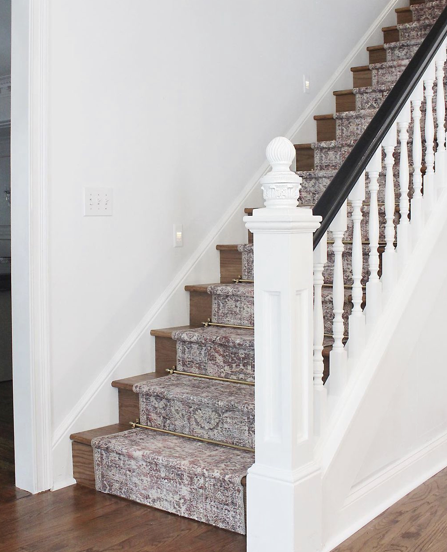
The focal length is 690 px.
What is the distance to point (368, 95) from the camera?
14.4 ft

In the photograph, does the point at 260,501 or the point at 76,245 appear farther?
the point at 76,245

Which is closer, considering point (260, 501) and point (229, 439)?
point (260, 501)

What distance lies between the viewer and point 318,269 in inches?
89.9

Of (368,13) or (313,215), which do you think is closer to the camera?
(313,215)

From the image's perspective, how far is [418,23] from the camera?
16.2 feet

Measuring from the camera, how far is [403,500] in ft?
8.84

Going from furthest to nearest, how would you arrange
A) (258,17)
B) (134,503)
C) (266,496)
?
(258,17)
(134,503)
(266,496)

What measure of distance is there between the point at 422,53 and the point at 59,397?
6.72ft

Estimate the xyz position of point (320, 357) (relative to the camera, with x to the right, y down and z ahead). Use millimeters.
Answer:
(318, 269, 2282)

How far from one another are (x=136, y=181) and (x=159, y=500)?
1372 mm

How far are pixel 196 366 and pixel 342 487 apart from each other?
93 cm

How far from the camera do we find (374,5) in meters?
5.06

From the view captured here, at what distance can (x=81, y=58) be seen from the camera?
111 inches

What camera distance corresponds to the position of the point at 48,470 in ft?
9.01

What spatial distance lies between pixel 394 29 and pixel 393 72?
73 cm

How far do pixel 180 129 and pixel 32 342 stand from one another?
4.19 ft

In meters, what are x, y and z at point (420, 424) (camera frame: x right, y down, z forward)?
(0.84, 0.63, 2.97)

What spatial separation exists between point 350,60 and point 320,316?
2967mm

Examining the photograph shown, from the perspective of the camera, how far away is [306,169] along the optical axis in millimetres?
4226

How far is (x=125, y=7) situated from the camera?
3.00 m

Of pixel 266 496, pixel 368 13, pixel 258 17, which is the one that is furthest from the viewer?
pixel 368 13

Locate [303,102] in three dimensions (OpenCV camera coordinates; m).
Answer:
(0.50, -1.08, 4.25)
